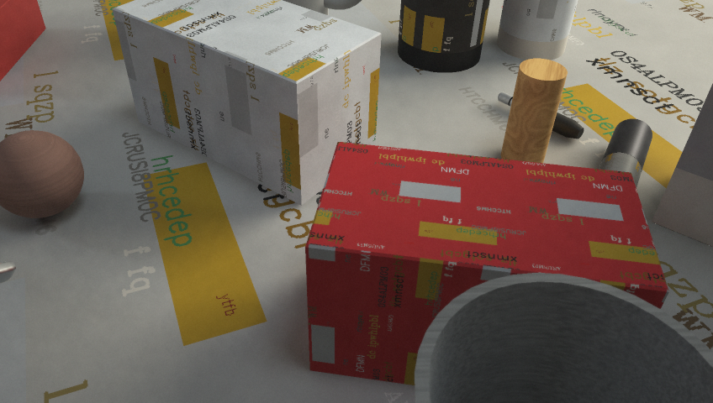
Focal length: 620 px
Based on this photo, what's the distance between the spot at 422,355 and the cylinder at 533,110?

22.4 cm.

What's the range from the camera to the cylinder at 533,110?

32.8 cm.

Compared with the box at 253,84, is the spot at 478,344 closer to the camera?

Yes.

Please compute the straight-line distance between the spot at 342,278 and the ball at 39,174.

16.5 cm.

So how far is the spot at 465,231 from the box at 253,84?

13.8 cm.

